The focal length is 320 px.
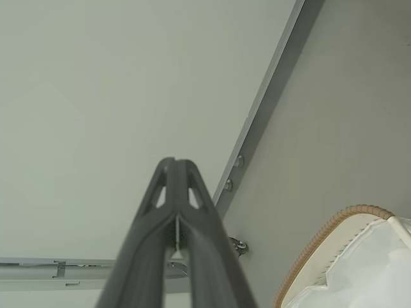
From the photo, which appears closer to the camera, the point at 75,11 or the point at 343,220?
the point at 343,220

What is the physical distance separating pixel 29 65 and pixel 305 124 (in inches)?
24.48

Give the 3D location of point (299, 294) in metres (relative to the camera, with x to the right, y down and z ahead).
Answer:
(0.146, 0.221, 0.520)

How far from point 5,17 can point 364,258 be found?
726 millimetres

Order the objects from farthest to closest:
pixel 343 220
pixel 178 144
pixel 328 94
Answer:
pixel 178 144, pixel 328 94, pixel 343 220

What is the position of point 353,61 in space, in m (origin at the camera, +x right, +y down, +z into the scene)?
(0.291, -0.183, 0.650)

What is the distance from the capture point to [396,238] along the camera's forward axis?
0.439m

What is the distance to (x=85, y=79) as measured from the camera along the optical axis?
2.111 ft

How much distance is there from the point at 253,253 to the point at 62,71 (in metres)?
0.665

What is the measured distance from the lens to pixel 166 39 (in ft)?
2.104

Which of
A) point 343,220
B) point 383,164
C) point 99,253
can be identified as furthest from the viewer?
point 99,253

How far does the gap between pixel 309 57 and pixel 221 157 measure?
326mm

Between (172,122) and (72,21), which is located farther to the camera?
(172,122)

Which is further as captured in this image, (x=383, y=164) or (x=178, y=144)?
(x=178, y=144)

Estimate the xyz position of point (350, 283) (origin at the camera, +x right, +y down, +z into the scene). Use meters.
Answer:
(0.212, 0.190, 0.493)

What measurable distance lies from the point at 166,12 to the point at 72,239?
2.262 ft

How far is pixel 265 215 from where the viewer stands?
848 millimetres

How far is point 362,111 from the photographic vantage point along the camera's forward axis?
2.022ft

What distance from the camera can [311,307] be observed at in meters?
0.517

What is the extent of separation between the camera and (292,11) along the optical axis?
674 millimetres

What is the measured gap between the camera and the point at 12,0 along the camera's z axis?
1.726 feet

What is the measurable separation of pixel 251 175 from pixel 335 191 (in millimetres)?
310

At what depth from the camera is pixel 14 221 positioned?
808 millimetres
